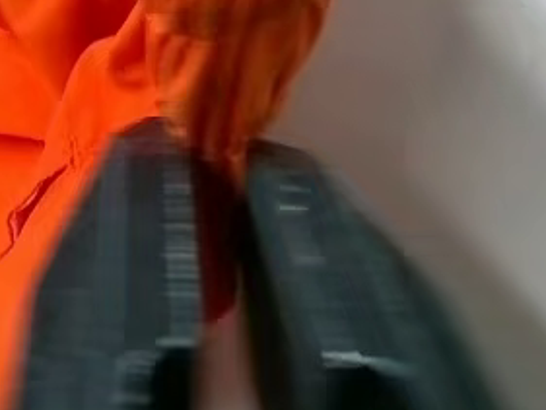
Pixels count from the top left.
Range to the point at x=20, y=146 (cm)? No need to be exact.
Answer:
Close to 15 cm.
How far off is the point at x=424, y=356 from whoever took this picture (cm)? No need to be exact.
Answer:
Estimated at 7 cm.
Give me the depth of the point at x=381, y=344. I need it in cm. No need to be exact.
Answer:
I'd estimate 7 cm.
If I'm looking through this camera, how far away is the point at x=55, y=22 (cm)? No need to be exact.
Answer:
It's roughly 15 cm from the lens.
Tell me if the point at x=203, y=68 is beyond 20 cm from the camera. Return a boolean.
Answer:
false
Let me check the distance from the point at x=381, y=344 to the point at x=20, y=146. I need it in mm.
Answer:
105 mm or so.
